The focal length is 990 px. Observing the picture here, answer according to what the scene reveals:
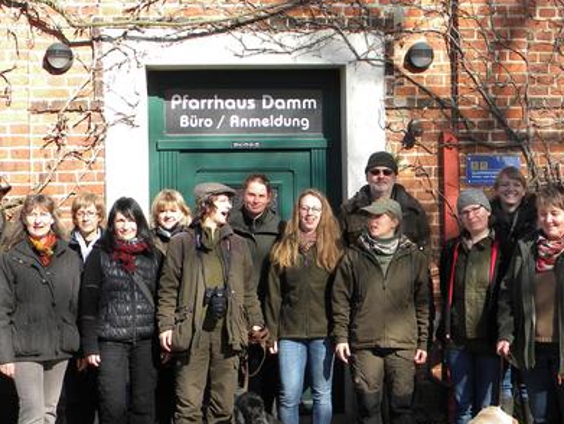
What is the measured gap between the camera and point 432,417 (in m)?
7.84

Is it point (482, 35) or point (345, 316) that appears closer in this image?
point (345, 316)

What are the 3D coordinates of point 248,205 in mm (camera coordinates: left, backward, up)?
(231, -6990, 45)

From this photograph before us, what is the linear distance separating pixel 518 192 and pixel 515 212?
0.48 ft

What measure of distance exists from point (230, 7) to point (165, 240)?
2162mm

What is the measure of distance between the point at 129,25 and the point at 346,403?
347 centimetres

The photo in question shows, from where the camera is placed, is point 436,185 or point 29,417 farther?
point 436,185

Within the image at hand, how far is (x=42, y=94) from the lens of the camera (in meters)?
7.86

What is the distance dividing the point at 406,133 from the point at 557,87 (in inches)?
52.1

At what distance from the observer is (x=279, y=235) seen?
6.86 meters

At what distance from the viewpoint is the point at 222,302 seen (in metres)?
6.43

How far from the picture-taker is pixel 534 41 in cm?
810

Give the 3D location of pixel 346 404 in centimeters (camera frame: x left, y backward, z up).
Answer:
(-53, -805, -157)

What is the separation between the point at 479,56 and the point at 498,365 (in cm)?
284

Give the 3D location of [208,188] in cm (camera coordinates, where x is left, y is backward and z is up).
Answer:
(48, -660, 16)

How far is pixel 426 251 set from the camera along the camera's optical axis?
6.71 metres

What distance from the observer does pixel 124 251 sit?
641cm

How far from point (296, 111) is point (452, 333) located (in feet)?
8.62

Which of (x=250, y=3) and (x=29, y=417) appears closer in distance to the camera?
(x=29, y=417)

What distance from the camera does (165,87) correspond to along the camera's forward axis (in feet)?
27.0

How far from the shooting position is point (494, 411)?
18.4ft
